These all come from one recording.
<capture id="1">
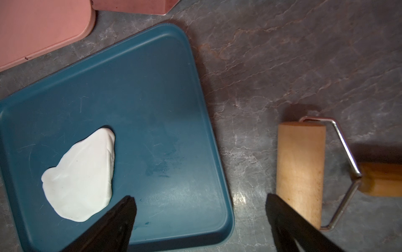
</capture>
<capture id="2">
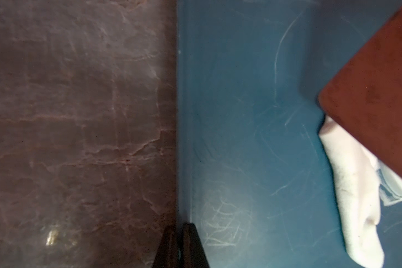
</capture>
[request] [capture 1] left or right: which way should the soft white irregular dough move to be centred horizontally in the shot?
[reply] Right.
